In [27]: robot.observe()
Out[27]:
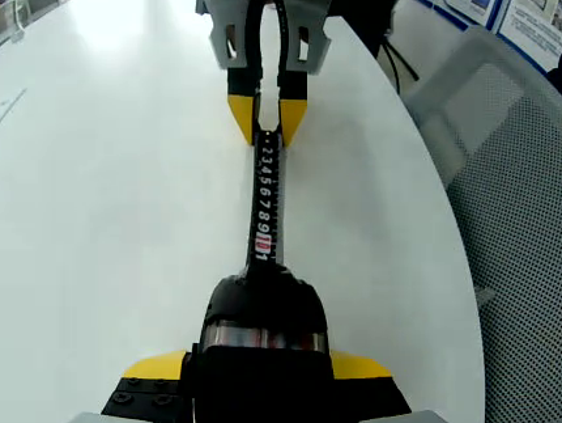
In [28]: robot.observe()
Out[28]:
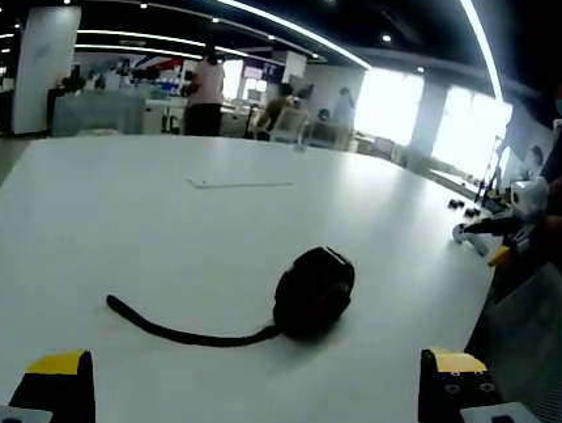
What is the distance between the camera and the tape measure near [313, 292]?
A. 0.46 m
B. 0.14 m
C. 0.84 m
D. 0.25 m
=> D
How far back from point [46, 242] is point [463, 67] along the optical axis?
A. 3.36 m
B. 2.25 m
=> A
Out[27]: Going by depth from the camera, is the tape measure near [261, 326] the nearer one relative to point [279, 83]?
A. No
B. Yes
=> B
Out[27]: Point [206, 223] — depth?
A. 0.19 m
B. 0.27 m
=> A
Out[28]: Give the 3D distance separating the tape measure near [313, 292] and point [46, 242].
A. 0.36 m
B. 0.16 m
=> A
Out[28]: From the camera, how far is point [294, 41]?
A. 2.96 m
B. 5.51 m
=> B
